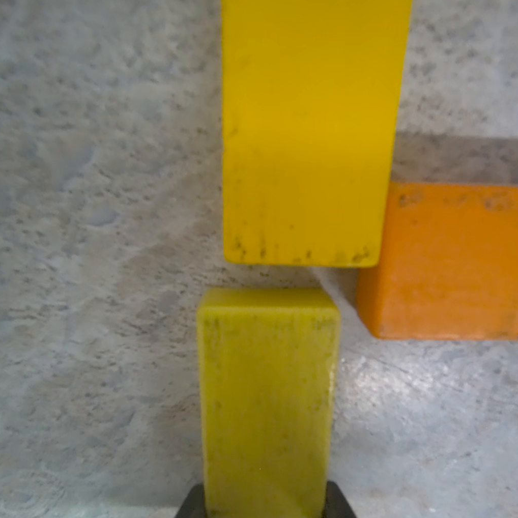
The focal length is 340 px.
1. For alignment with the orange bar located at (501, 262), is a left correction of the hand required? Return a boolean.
False
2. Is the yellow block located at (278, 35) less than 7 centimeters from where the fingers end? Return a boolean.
False
